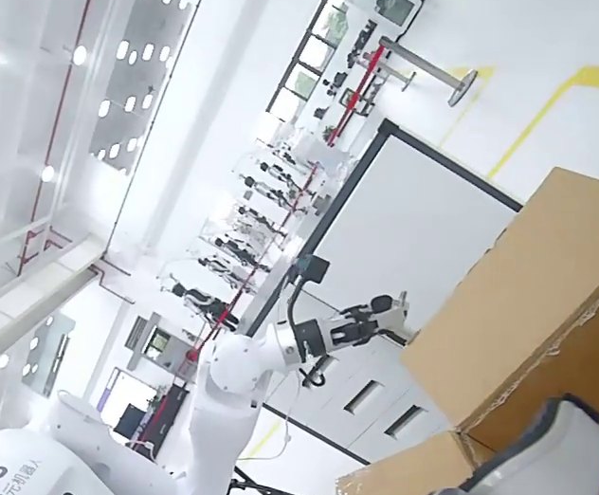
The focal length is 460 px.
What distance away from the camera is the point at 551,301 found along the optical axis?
16.85 inches

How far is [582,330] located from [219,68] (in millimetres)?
5746

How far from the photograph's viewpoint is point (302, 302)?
1.019 meters

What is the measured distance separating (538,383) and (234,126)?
18.422 ft

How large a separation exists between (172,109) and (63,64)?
1.312m

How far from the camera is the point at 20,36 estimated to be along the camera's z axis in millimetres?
4300

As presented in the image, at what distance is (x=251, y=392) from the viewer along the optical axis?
661 millimetres

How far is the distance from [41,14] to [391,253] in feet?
16.137

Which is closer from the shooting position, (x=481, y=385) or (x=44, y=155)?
(x=481, y=385)

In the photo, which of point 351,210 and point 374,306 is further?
point 351,210

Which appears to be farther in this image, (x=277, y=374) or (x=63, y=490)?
(x=277, y=374)

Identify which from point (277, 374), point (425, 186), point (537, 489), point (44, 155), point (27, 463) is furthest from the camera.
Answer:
point (44, 155)

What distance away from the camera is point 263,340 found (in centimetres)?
66.9

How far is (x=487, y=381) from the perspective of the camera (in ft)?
1.380

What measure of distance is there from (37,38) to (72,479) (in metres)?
5.200

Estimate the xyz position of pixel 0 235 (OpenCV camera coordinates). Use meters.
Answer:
(-3.340, -0.153, 4.806)

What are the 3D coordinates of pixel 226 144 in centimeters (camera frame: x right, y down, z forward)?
(-86.6, -115.9, 577.0)

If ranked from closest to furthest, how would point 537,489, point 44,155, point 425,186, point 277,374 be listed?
point 537,489 → point 277,374 → point 425,186 → point 44,155

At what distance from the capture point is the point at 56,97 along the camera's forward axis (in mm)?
5002

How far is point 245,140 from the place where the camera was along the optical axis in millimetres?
5761

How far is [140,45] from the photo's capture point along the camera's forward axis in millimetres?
5597

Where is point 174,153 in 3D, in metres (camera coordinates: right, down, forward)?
(-1.516, -1.113, 5.840)

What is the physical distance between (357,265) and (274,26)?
16.924 ft
